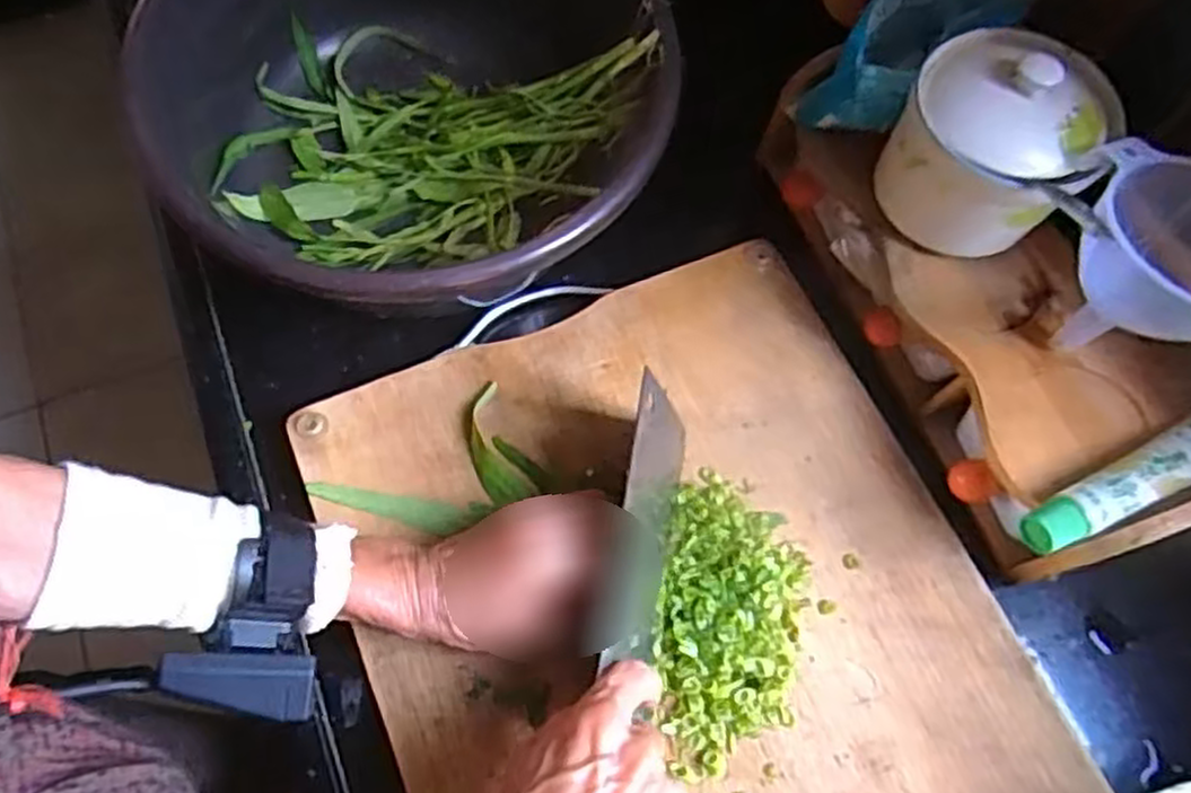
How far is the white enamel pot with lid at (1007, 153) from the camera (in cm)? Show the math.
Endpoints: (1051, 38), (942, 256)
True span: about 13.0 cm
Apparent span = sqrt((1051 - 942)^2 + (256 - 38)^2) = 244 px
Focal length: about 860 px
Depth = focal length * true span / apparent span = 860 * 13.0 / 244 = 45.8 cm
